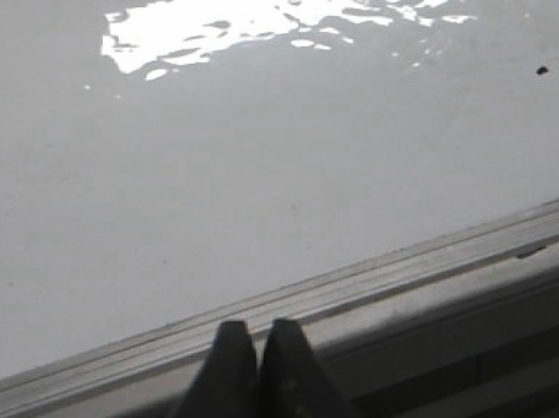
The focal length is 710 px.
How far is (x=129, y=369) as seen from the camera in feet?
0.574

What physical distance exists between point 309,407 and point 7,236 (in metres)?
0.117

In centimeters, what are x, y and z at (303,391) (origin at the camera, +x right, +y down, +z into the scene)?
(0.3, 2.2, 9.0)

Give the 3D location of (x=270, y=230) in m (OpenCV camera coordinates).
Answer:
(-0.003, 0.006, 0.189)

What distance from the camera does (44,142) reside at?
18.4 cm

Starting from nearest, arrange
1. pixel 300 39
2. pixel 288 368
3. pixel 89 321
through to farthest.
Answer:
pixel 288 368, pixel 89 321, pixel 300 39

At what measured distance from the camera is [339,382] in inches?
7.09

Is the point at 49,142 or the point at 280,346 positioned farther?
the point at 49,142

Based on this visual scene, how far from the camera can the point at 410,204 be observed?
0.196 meters

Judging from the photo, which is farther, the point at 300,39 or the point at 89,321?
the point at 300,39

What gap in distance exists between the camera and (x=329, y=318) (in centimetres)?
18.4

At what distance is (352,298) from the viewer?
18.4 centimetres

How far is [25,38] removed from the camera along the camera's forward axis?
7.40 inches

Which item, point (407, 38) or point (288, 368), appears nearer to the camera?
point (288, 368)

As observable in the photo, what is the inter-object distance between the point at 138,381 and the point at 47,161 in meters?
0.060

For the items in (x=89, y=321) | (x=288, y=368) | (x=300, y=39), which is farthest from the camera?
(x=300, y=39)

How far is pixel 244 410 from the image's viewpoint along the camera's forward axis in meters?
0.089

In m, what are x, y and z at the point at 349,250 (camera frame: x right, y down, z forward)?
(0.019, 0.011, 0.191)

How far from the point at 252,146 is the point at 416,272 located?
0.055m

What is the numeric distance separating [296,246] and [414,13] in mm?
78

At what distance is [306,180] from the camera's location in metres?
0.193

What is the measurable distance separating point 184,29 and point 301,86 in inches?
1.43

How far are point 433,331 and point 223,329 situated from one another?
3.57 inches
